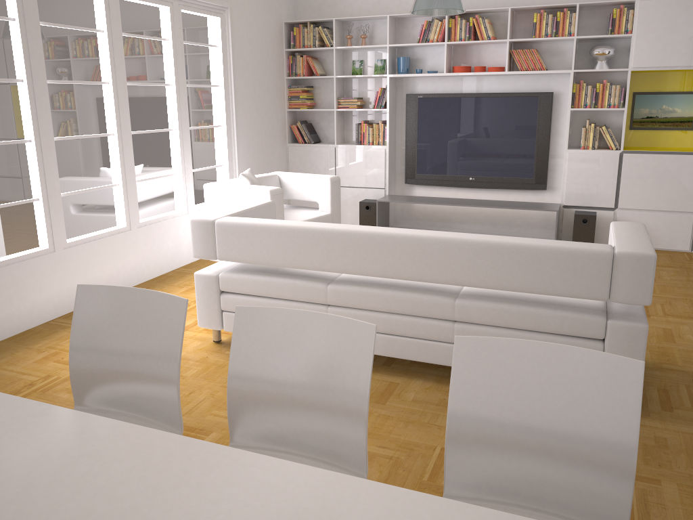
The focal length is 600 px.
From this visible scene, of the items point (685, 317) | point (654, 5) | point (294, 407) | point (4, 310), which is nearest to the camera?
point (294, 407)

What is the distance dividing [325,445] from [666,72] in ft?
19.5

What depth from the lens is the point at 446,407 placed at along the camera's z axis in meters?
3.12

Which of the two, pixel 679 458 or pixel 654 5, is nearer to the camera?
pixel 679 458

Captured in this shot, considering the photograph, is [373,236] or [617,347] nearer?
[617,347]

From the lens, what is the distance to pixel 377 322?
3416 mm

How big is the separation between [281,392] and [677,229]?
5.64m

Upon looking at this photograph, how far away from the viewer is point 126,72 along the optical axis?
4997 millimetres

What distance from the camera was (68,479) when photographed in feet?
4.52

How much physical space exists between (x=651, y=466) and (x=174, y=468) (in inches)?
84.6

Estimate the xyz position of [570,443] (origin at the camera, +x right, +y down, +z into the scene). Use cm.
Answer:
(58, 50, 155)

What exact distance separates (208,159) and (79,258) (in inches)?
76.0

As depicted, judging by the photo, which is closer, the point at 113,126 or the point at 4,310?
the point at 4,310

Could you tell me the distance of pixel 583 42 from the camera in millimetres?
6361

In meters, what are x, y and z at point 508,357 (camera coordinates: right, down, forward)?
(0.44, 0.30, 1.62)

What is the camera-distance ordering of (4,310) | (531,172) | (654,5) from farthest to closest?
(531,172) → (654,5) → (4,310)

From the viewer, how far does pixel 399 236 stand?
3.24 meters

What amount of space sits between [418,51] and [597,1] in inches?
77.0

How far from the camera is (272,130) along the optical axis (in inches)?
285

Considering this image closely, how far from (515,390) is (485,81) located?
5793 mm

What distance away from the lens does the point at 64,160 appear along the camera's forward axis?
14.7ft

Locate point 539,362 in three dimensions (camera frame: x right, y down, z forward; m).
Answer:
(0.51, 0.31, 1.60)

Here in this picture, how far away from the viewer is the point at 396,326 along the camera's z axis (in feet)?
11.1
